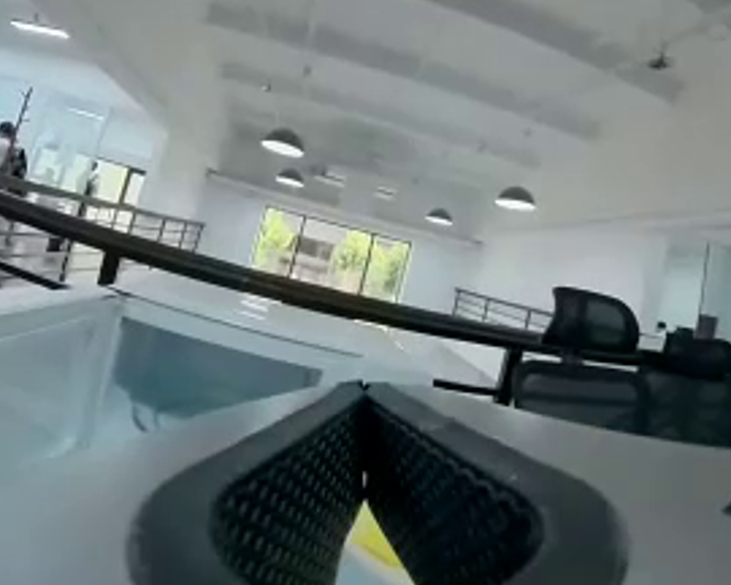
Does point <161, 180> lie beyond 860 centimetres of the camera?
no
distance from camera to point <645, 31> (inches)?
110.2 inches
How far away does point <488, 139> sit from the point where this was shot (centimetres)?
552.1 centimetres
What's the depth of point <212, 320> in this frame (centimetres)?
52.8 centimetres
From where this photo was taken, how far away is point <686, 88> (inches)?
138.1 inches
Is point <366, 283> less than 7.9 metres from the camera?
yes
